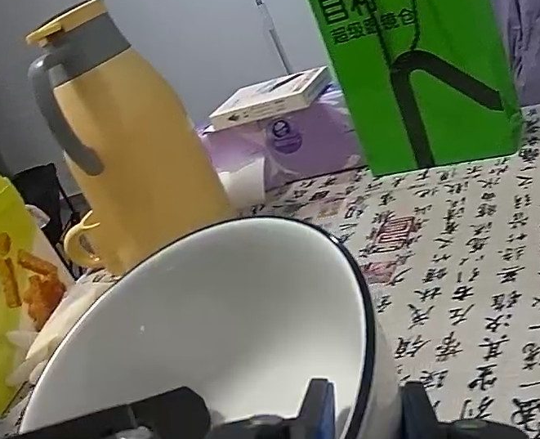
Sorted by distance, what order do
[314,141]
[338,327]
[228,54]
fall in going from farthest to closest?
[228,54], [314,141], [338,327]

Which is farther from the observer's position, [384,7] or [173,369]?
[384,7]

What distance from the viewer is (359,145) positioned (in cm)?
72.1

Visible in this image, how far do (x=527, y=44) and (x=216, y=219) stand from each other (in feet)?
2.728

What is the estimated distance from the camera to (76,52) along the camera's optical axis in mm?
562

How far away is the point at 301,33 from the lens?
9.506ft

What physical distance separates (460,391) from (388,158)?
1.201 ft

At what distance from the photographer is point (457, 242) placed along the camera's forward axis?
50.9 centimetres

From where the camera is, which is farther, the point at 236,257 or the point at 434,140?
the point at 434,140

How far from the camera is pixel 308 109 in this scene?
71.9 centimetres

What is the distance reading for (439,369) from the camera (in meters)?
0.388

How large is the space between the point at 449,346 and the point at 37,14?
373.4cm

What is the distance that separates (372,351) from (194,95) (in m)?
3.315

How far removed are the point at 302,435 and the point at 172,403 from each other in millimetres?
76

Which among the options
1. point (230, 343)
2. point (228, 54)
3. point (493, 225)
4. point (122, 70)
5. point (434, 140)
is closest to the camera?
point (230, 343)

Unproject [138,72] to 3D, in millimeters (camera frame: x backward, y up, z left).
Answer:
(-594, 147, 135)

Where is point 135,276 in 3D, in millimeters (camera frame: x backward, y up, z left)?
(-177, -16, 40)

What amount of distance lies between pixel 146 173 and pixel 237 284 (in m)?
0.444

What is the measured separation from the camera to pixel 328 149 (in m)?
0.740

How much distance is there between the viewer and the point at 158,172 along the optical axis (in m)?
0.602

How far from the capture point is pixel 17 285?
2.151 feet

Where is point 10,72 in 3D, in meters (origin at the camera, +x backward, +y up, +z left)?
(-3.820, 1.003, 1.797)

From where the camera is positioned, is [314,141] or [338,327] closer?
[338,327]
